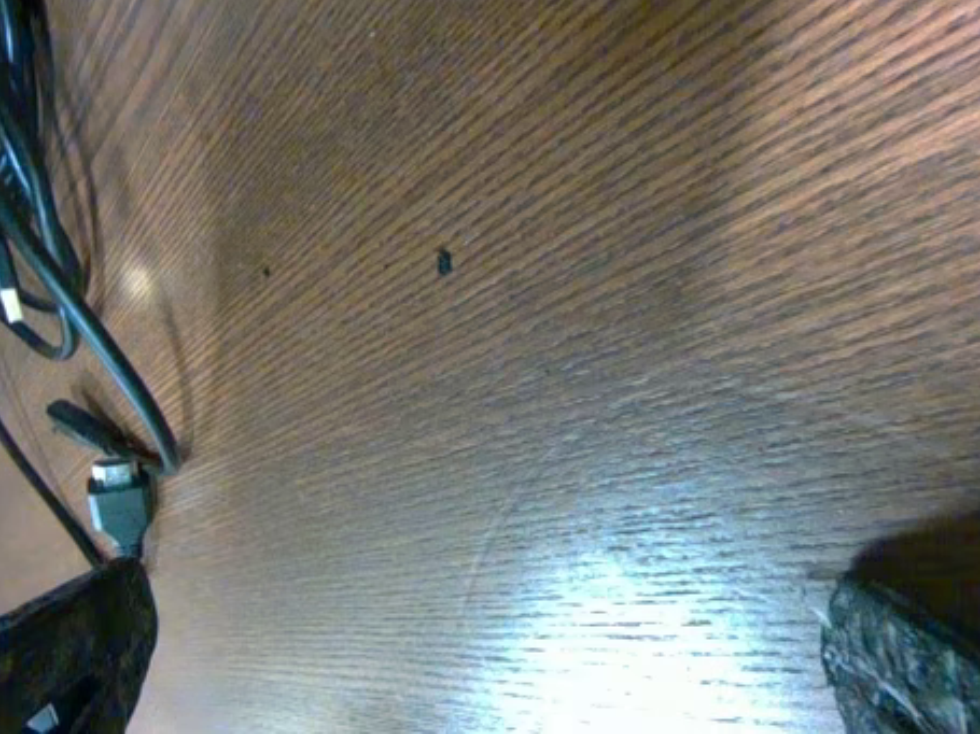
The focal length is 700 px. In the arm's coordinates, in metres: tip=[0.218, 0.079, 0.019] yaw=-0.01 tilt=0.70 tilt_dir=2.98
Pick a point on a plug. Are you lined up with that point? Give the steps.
Plug: pixel (119, 485)
Where the gripper would land if lowered vertically: (624, 500)
Gap right in the picture ~ -0.216 m
Gap up in the picture ~ -0.077 m, ignoring height (the point only appears above the landing spot because of the viewpoint)
Picture right, in the arm's axes = (cos(yaw), sin(yaw)) = (cos(-0.01), sin(-0.01)) = (1.000, -0.010)
Picture up, in the arm's axes = (-sin(yaw), cos(yaw)) = (0.010, 1.000)
Move = gap right * picture right + gap up * picture up = -0.216 * (1.000, -0.010) + (-0.077) * (0.010, 1.000) = (-0.217, -0.075) m
New position = tip + move = (0.218, 0.079) + (-0.217, -0.075) = (0.001, 0.004) m
Distance to move = sqrt((-0.217)**2 + (-0.075)**2) = 0.230 m
Lined up (within 0.02 m)? 0.230 >= 0.02, so no
